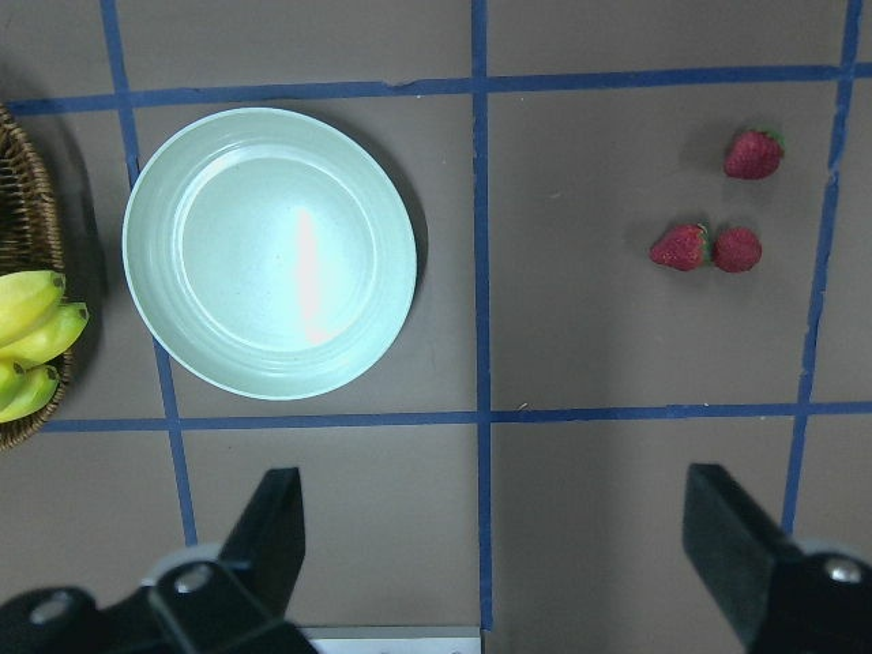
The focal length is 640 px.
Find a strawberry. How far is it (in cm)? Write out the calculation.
Pixel: (755, 156)
Endpoints: (754, 130), (754, 179)
Span in the image = 179 - 130 = 49 px
True span ≈ 3.1 cm
Depth = focal length · true span / span in the image = 640 · 3.1 / 49 = 40.5 cm
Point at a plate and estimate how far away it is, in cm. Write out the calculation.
Pixel: (267, 241)
Endpoints: (162, 147), (376, 361)
Span in the image = √((376 - 162)² + (361 - 147)²) = 303 px
True span ≈ 19.8 cm
Depth = focal length · true span / span in the image = 640 · 19.8 / 303 = 41.8 cm
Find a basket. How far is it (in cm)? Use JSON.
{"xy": [32, 245], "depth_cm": 44.4}
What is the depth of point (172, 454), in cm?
49.9
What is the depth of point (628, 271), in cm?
45.3
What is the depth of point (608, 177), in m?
0.436
